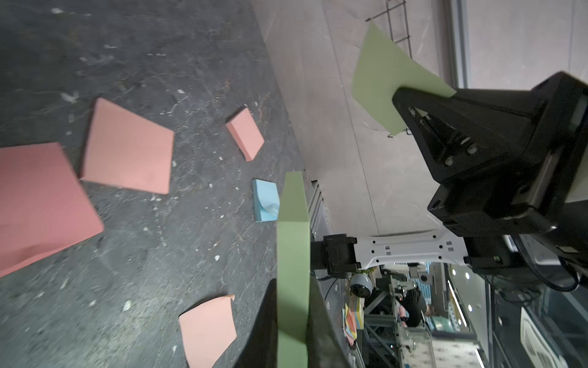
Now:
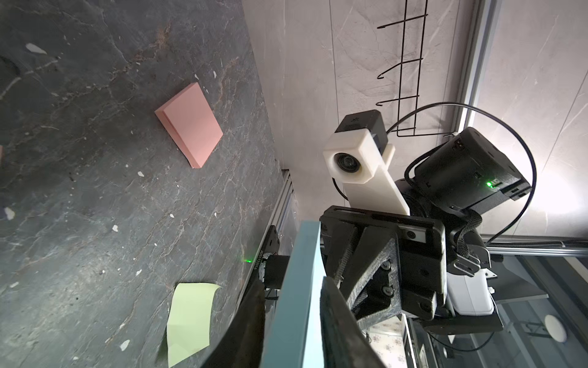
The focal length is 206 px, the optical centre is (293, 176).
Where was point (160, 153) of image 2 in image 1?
[229, 148]
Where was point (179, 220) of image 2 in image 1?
[241, 192]
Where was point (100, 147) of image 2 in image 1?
[203, 140]
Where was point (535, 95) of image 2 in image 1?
[527, 77]
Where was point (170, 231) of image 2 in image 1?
[236, 198]
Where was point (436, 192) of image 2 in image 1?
moved
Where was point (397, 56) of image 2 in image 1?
hidden
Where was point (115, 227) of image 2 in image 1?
[210, 185]
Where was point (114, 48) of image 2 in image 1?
[207, 90]
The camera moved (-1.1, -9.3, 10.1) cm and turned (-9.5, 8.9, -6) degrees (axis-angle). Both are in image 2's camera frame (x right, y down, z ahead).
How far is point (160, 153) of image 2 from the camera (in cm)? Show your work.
Same point in image 1: (229, 148)
Lens distortion: small
Without the rotation = (229, 148) rotated by (9.5, -8.9, 6) degrees = (194, 100)
Disparity in y = 100 - 153 = -53 px
Pixels from centre = 100 - 176 = -76 px
Depth = (focal length × move down - pixels from centre × move ahead) / disparity = (206 × (-9.3) - (-76) × 10.1) / (-53) = (-1915.8 - (-767.6)) / (-53) = -1148.2 / (-53) = 21.7 cm
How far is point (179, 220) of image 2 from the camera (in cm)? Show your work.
Same point in image 1: (241, 192)
Lens distortion: small
Without the rotation = (241, 192) rotated by (9.5, -8.9, 6) degrees = (205, 150)
Disparity in y = 150 - 220 = -70 px
Pixels from centre = 150 - 176 = -26 px
Depth = (focal length × move down - pixels from centre × move ahead) / disparity = (206 × (-9.3) - (-26) × 10.1) / (-70) = (-1915.8 - (-262.6)) / (-70) = -1653.2 / (-70) = 23.6 cm
